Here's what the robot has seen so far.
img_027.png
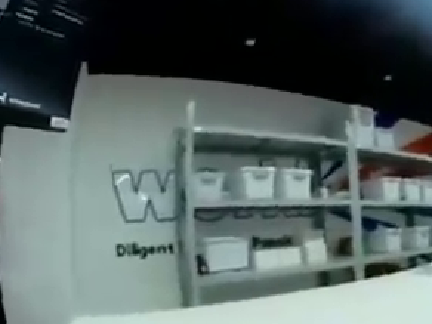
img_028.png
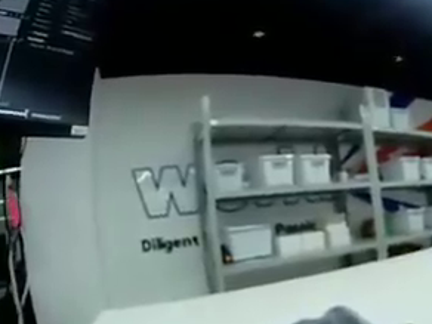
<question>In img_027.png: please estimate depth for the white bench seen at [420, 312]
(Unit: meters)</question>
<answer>0.66</answer>
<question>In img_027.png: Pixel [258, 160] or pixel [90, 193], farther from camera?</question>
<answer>pixel [258, 160]</answer>
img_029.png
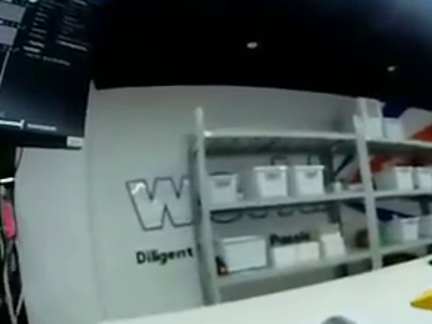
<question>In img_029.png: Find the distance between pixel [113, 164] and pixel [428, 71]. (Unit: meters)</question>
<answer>3.65</answer>
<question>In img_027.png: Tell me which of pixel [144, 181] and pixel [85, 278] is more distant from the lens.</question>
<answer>pixel [144, 181]</answer>
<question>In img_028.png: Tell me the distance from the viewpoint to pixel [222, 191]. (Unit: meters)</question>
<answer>2.46</answer>
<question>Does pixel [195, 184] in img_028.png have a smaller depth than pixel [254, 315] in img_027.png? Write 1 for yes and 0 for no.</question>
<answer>0</answer>
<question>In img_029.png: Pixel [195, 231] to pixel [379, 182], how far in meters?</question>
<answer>1.98</answer>
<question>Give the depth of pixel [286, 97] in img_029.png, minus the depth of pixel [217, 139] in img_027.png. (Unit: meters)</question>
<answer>0.83</answer>
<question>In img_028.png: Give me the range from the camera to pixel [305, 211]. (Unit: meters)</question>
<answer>3.07</answer>
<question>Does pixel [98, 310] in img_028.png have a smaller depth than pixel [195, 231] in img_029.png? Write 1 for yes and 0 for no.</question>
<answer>1</answer>
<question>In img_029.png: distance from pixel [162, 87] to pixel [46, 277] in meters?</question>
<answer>2.07</answer>
